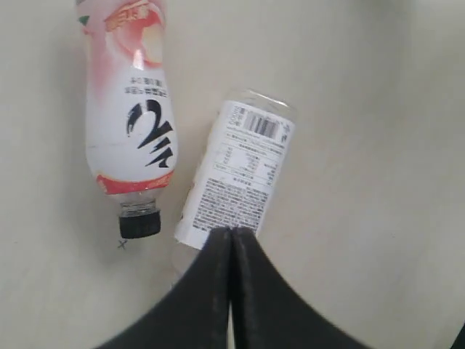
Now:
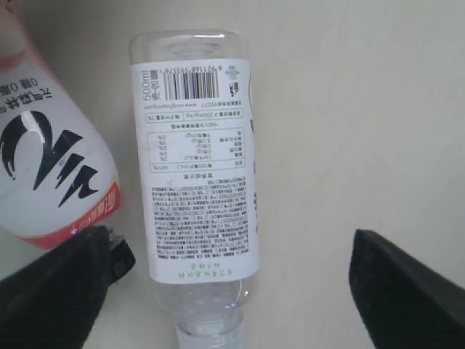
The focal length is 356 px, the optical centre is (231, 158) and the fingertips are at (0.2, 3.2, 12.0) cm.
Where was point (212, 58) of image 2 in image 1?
[279, 116]
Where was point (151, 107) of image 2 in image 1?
[231, 129]
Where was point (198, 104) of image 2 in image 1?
[261, 138]
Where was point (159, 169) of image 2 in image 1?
[219, 168]
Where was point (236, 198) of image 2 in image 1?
[258, 205]
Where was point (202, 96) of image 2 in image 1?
[265, 134]
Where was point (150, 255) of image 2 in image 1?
[186, 223]
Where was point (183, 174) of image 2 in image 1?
[233, 176]
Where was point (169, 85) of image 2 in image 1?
[249, 120]
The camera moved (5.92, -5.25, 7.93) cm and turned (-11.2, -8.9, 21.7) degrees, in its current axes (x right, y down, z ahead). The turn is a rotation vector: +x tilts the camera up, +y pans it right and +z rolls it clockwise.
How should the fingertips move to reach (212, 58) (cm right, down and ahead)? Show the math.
In image 1: (279, 116)
Lens distortion: small
Corrected for the turn = (279, 116) rotated by (11.2, 8.9, -21.7) degrees = (305, 15)
Parallax in x = 305 - 212 = 93 px
Pixels from centre = 305 - 231 = 74 px
Depth = (focal length * move right - pixels from centre * move ahead) / parallax = (356 * 5.92 - 74 * 7.93) / 93 = (2107.52 - 586.82) / 93 = 1520.7 / 93 = 16.4 cm
Right of the camera = (x - centre x) * depth / focal length = (212 - 231) * 16.4 / 356 = -0.9 cm
Down from the camera = (y - centre y) * depth / focal length = (58 - 158) * 16.4 / 356 = -4.6 cm
From the fingertips = (right, down, depth) - fingertips = (-0.9, -4.6, 16.4) - (0.2, 3.2, 12.0) = (-1.1, -7.8, 4.4) cm
Between the fingers? no
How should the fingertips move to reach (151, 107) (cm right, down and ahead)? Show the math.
In image 1: (231, 129)
Lens distortion: small
Corrected for the turn = (231, 129) rotated by (11.2, 8.9, -21.7) degrees = (262, 49)
Parallax in x = 262 - 151 = 111 px
Pixels from centre = 262 - 231 = 31 px
Depth = (focal length * move right - pixels from centre * move ahead) / parallax = (356 * 5.92 - 31 * 7.93) / 111 = (2107.52 - 245.83) / 111 = 1861.69 / 111 = 16.8 cm
Right of the camera = (x - centre x) * depth / focal length = (151 - 231) * 16.8 / 356 = -3.8 cm
Down from the camera = (y - centre y) * depth / focal length = (107 - 158) * 16.8 / 356 = -2.4 cm
From the fingertips = (right, down, depth) - fingertips = (-3.8, -2.4, 16.8) - (0.2, 3.2, 12.0) = (-4.0, -5.6, 4.8) cm
Between the fingers? no
